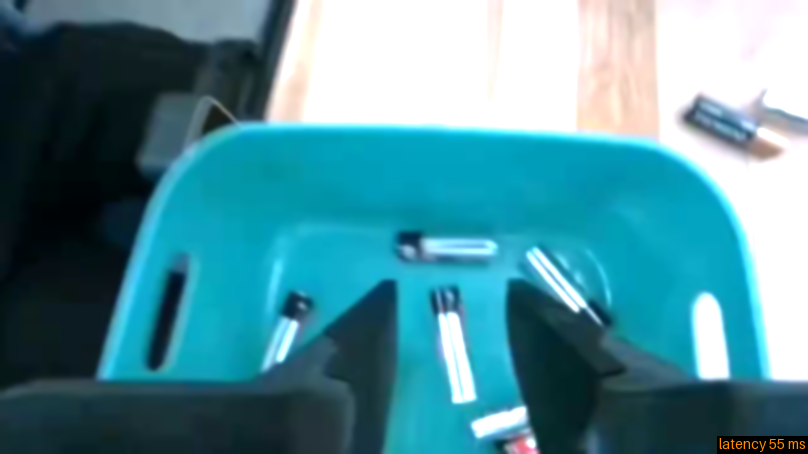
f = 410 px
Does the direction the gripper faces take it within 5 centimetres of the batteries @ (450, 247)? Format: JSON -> {"answer": true}
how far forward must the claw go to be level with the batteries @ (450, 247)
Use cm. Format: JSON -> {"answer_cm": 9.4}
